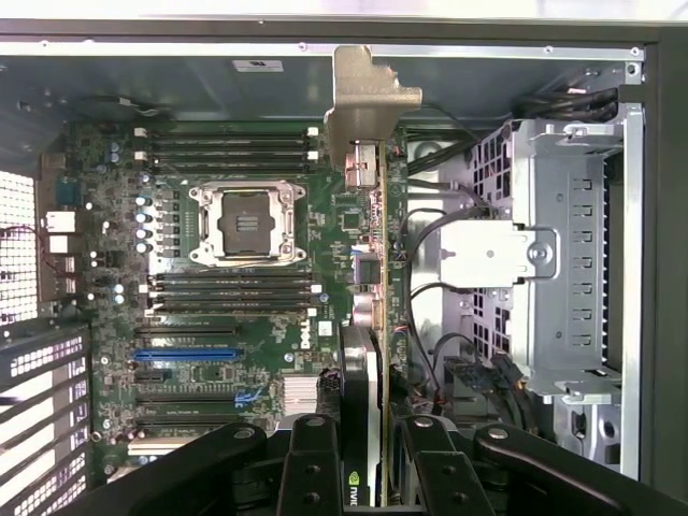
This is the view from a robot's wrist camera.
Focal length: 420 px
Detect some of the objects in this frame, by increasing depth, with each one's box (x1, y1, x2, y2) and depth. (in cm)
1. black ram slot: [150, 132, 307, 144]; 37.4 cm
2. black ram slot: [154, 162, 310, 175]; 37.5 cm
3. silver cpu socket: [189, 181, 306, 268]; 37.5 cm
4. black ram slot: [153, 270, 312, 281]; 37.7 cm
5. black ram slot: [154, 305, 304, 318]; 37.7 cm
6. blue expansion slot: [133, 347, 240, 361]; 37.7 cm
7. black ram slot: [135, 392, 235, 405]; 37.8 cm
8. green motherboard: [60, 121, 406, 483]; 37.8 cm
9. black ram slot: [134, 326, 239, 338]; 37.8 cm
10. black ram slot: [134, 414, 242, 429]; 38.0 cm
11. black cable: [407, 178, 487, 205]; 39.2 cm

